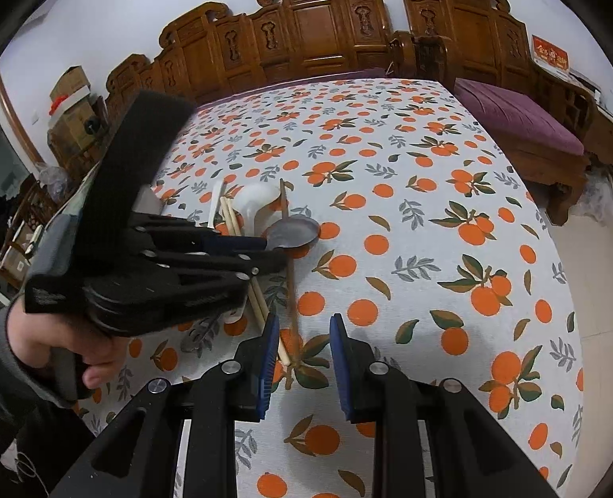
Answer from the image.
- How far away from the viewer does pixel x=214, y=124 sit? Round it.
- 0.50 metres
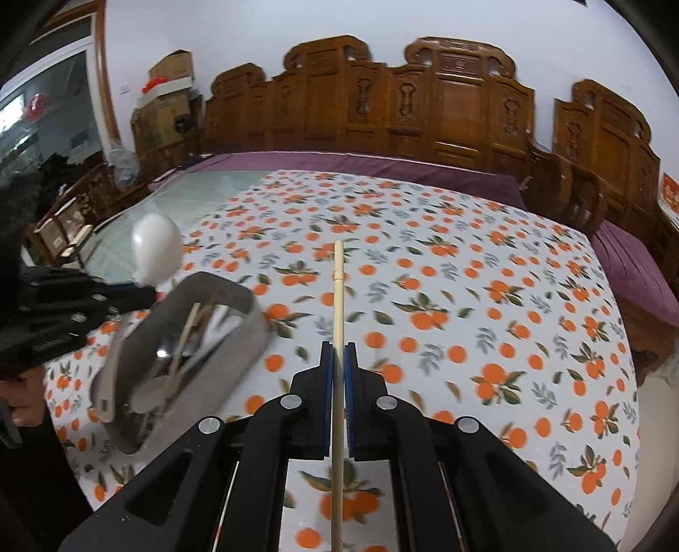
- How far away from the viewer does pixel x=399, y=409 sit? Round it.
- 0.07 metres
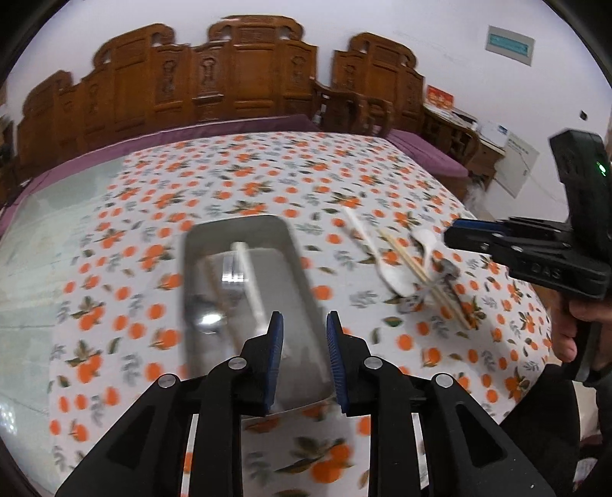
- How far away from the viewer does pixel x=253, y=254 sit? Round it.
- 0.30 metres
